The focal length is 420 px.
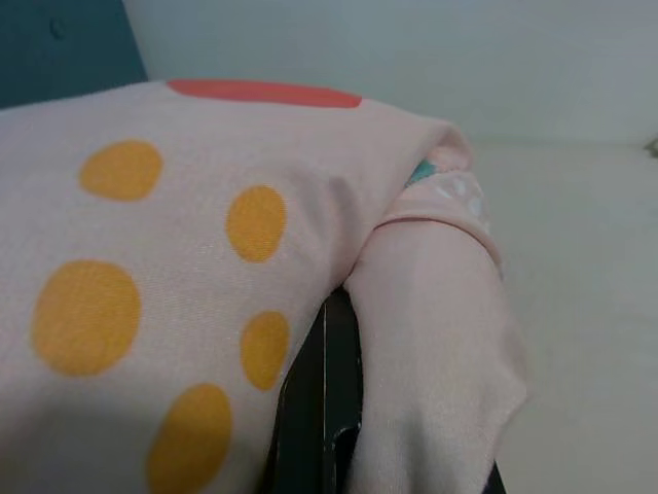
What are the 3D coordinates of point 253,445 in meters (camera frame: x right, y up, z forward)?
(-0.011, -0.030, 0.061)

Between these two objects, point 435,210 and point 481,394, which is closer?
point 481,394

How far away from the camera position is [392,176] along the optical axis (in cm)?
9.8

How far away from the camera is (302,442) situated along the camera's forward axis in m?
0.060

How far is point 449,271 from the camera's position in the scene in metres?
0.084

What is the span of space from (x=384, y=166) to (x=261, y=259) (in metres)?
0.045

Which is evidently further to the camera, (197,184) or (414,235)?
(414,235)

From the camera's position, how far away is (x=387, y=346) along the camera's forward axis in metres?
0.070

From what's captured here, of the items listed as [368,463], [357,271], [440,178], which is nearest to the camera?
[368,463]

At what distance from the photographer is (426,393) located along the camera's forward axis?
6.3 centimetres

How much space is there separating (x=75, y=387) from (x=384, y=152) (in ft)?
0.251

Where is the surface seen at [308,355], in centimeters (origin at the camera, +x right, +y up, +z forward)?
(-0.4, -1.9, 7.1)

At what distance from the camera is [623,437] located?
0.356 metres

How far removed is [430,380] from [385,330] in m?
0.012

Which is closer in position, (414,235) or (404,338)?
(404,338)

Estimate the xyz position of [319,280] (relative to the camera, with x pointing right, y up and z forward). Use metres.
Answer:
(-0.002, -0.007, 0.076)

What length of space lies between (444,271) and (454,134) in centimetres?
5.7

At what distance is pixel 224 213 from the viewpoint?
63 millimetres

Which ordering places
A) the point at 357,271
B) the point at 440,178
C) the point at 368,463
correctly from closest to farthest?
the point at 368,463
the point at 357,271
the point at 440,178

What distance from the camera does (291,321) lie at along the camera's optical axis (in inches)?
2.69

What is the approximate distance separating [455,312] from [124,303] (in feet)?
0.179

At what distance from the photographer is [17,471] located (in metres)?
0.052
